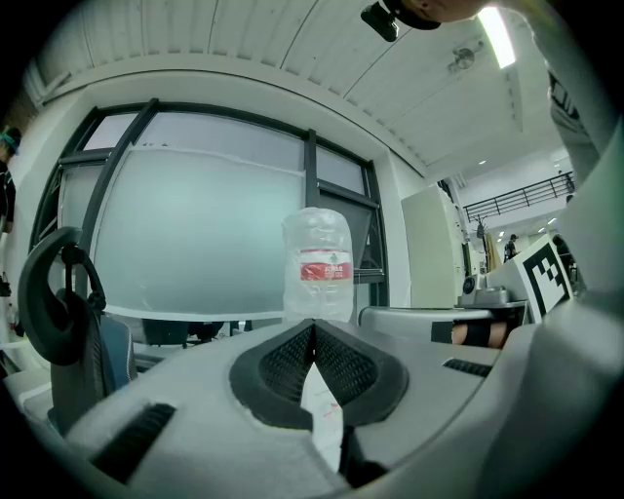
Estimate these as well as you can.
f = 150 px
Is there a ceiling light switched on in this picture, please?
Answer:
Yes, there is.
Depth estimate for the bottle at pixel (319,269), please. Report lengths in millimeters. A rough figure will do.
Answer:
468 mm
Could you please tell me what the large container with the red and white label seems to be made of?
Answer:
It seems to be made of clear plastic.
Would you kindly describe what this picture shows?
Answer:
A wide, fisheye view of a bright indoor room shows dark gripper fingers in front of a large clear plastic bottle, with a big frosted window behind it, an office chair on the left and people near the edges.
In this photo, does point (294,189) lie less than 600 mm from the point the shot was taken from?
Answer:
no
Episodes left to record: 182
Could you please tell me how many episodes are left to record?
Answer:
182 episodes
